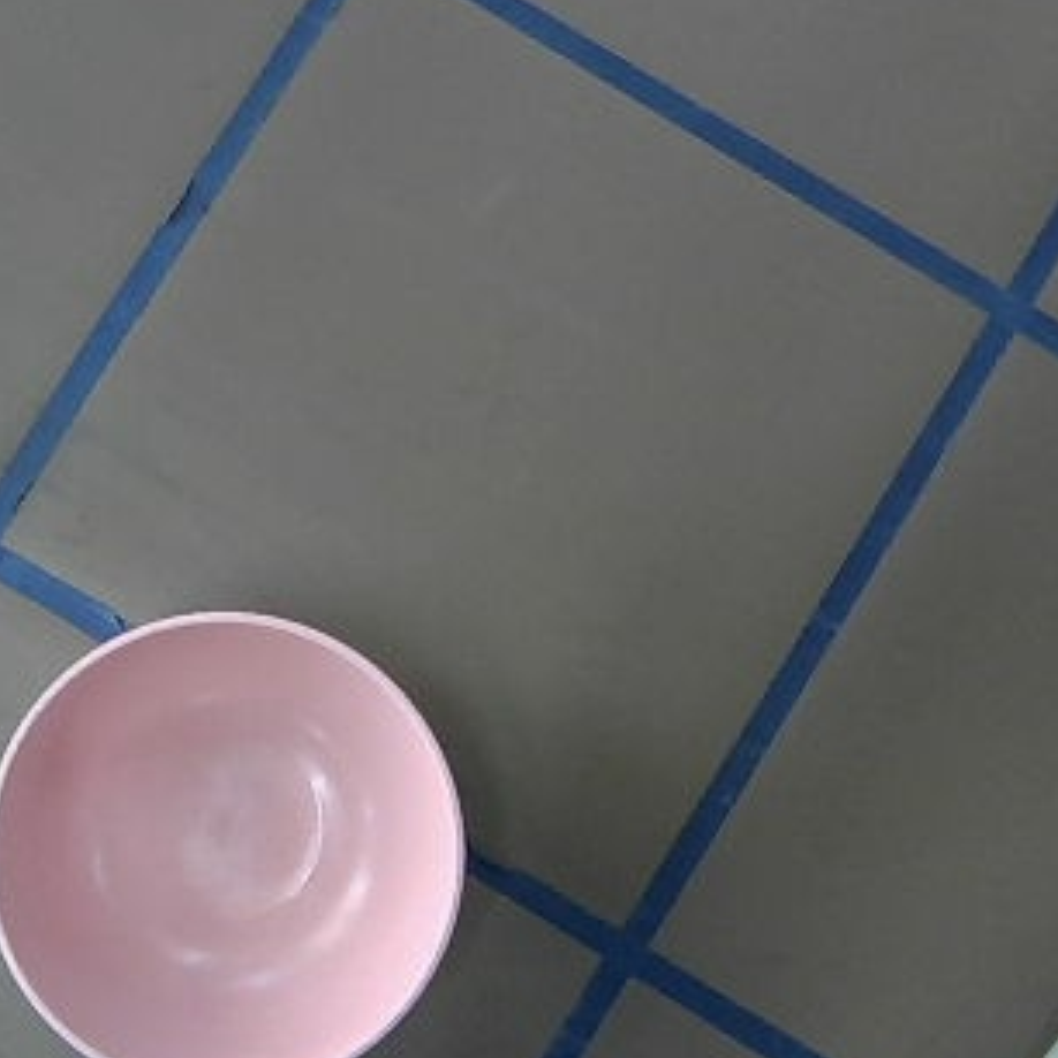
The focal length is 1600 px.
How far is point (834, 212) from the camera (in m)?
0.513
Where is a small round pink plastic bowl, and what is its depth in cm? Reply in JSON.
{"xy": [219, 810], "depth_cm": 49.8}
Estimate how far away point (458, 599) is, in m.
0.507
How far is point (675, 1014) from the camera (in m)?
0.497
